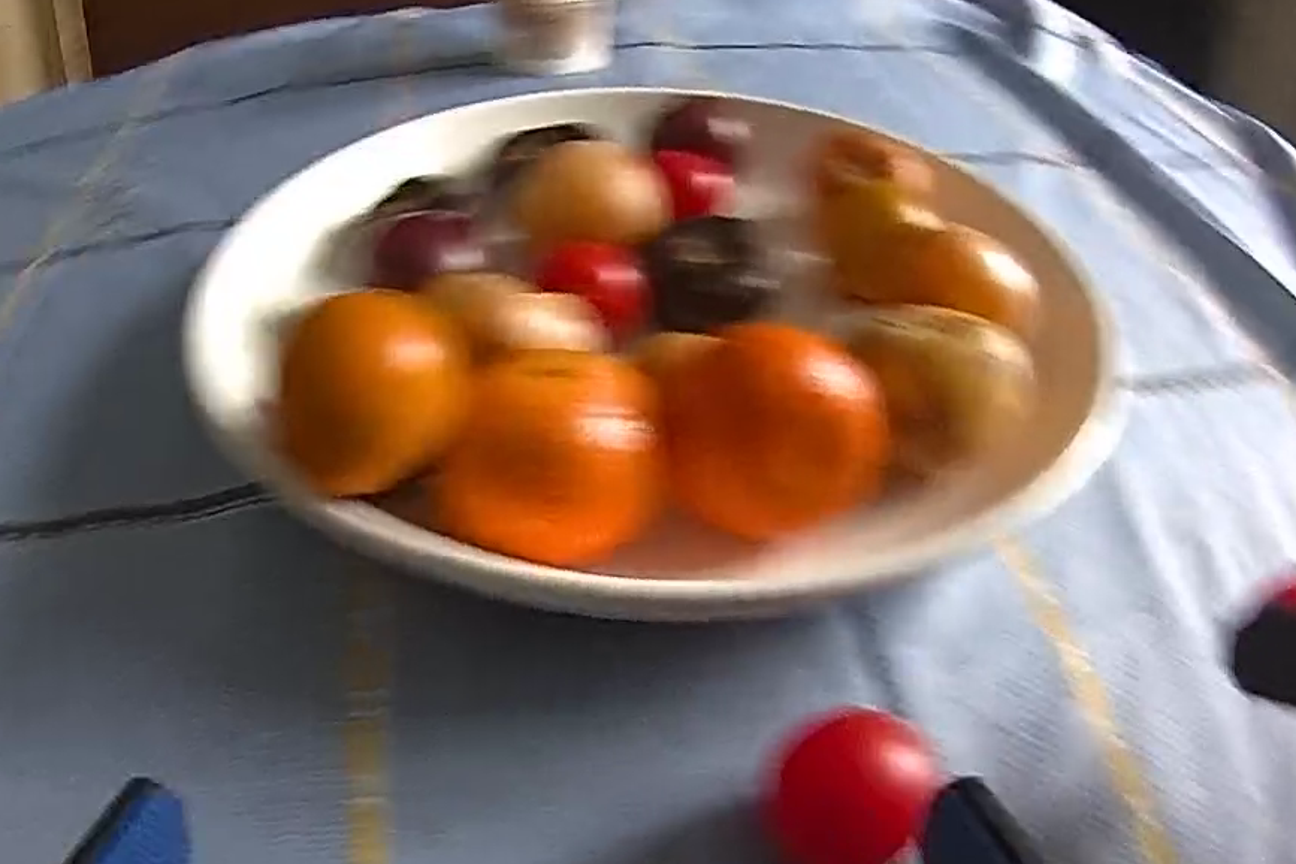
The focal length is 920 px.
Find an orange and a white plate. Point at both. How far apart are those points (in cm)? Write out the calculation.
Orange: at (552, 473), depth ≈ 17.5 cm
White plate: at (286, 256), depth ≈ 26.8 cm
Difference across the image ≈ 11.2 cm
Depth difference = 26.8 − 17.5 = 9.3 cm
Total distance = √(difference across the image² + depth difference²) = √(11.2² + 9.3²) = 14.6 cm
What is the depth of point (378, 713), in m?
0.19
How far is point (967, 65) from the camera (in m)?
0.47
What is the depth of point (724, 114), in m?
0.30
